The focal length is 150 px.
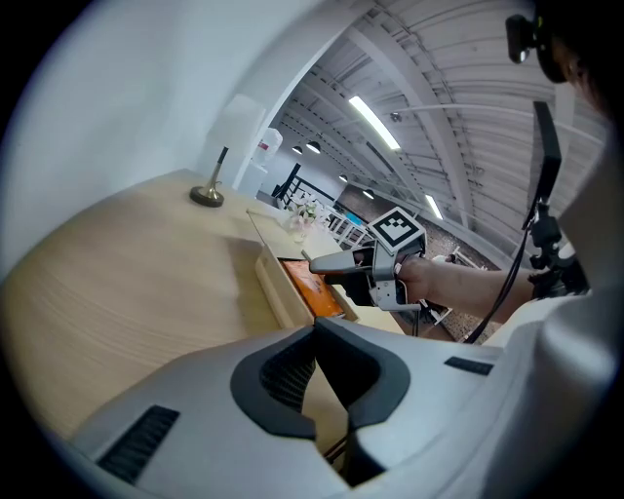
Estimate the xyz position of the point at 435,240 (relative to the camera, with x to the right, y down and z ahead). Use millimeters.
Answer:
(3811, -255, 3826)

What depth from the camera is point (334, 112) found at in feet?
9.410

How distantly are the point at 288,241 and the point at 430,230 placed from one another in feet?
17.351

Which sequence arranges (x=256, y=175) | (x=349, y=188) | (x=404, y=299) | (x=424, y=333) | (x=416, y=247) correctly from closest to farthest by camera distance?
(x=404, y=299) < (x=416, y=247) < (x=256, y=175) < (x=424, y=333) < (x=349, y=188)

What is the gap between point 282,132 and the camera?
176.38 inches

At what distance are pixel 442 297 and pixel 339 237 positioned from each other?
371.1 cm

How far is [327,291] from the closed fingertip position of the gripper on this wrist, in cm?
18.7

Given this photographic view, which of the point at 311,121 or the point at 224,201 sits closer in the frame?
the point at 224,201

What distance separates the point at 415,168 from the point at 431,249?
247.4 centimetres

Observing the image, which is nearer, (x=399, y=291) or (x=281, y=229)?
(x=399, y=291)

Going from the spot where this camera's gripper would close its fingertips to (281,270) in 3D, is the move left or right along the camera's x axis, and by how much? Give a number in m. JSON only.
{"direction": "left", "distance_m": 0.067}

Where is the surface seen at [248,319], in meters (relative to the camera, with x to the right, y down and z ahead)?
(-0.113, 0.123, 0.229)

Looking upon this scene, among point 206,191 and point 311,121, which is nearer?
point 206,191

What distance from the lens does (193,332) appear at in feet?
0.513

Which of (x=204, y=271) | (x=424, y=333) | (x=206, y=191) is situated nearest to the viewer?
(x=204, y=271)

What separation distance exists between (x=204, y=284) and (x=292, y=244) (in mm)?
233

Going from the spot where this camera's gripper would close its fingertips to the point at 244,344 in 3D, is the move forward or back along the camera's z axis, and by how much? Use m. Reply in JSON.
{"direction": "back", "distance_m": 0.040}

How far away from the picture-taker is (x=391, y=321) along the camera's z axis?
1.629 ft

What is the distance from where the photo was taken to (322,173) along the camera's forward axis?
5068 millimetres

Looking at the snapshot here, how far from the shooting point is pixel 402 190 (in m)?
4.409

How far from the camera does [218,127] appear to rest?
32.3cm

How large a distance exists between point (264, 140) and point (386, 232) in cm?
179.4

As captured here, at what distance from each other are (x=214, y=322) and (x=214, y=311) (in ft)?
0.064

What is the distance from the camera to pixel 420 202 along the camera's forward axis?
164.62 inches

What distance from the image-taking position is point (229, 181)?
928 mm

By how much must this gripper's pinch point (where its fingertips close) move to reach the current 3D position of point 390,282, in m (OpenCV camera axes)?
(0.102, -0.005, 0.083)

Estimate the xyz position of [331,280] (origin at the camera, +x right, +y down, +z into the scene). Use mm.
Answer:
(37, 63, 285)
